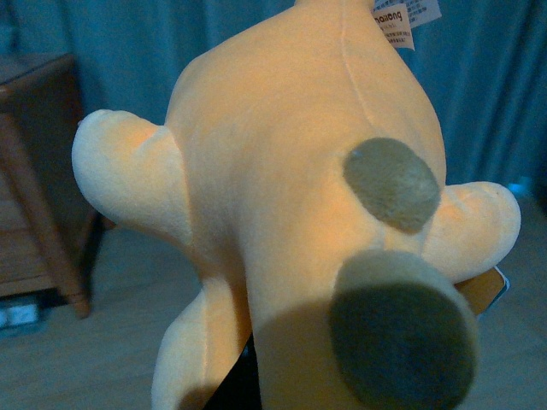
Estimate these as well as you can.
Where in the image do you see the orange-yellow plush toy, and how far from the camera (in centimetres)?
[291, 196], 6.5 cm
